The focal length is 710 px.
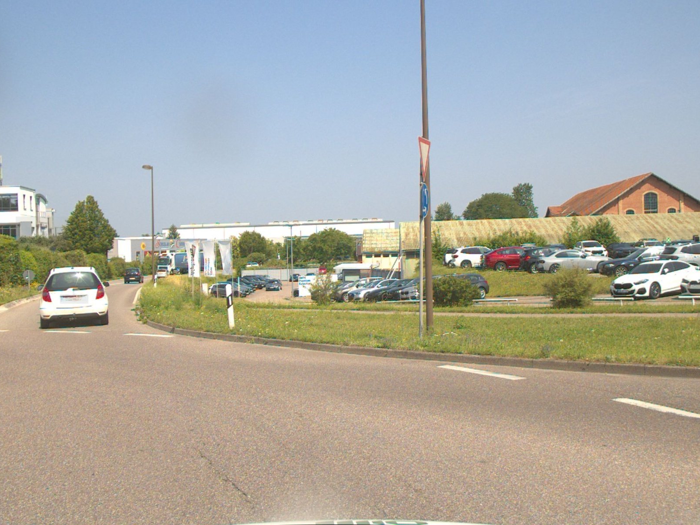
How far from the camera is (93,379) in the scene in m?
10.0

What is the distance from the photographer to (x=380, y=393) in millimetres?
8373

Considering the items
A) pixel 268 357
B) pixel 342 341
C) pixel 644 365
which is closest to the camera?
pixel 644 365

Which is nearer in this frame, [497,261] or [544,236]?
[497,261]

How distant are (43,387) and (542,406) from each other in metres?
6.42

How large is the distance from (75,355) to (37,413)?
5.26m

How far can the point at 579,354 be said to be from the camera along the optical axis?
1024 cm

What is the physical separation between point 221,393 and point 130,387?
1449mm

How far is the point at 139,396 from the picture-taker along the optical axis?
855 cm

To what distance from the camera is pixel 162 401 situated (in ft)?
26.7

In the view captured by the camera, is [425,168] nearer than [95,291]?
Yes

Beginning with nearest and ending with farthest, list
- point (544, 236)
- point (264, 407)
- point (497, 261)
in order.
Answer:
point (264, 407), point (497, 261), point (544, 236)

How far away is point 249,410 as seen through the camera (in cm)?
757

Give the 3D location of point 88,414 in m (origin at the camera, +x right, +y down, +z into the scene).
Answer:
(-2.81, 1.55, 7.54)

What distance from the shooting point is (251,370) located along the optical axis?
1042 cm

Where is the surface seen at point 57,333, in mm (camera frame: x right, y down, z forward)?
(-7309, 1694, 17532)

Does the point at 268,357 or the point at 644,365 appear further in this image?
the point at 268,357

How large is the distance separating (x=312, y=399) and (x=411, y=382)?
5.06 feet

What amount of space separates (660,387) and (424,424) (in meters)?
3.48

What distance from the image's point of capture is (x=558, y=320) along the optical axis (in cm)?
1891

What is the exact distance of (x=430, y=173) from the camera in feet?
49.4

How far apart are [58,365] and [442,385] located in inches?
258

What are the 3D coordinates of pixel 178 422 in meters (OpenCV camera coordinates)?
(-1.73, 1.54, 7.10)
